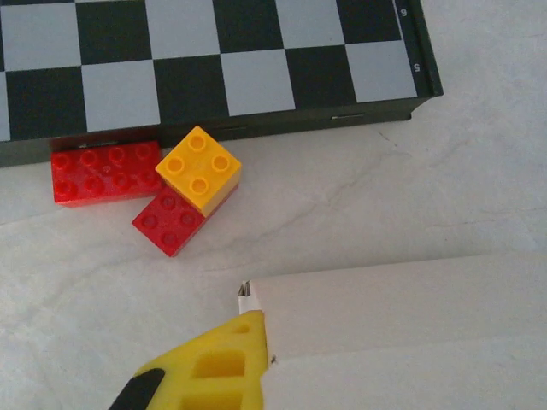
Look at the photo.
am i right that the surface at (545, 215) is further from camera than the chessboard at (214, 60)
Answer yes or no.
Yes.
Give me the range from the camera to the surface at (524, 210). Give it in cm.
25.5 cm.
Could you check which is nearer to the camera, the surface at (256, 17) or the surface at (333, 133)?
The surface at (256, 17) is nearer.
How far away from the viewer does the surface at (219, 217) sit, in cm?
It's 22.7 cm away.
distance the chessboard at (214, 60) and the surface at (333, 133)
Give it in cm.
My estimate is 9.9 cm.
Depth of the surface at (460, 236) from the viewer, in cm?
About 24.6 cm from the camera.
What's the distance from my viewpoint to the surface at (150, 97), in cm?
Depth: 19.1 cm.
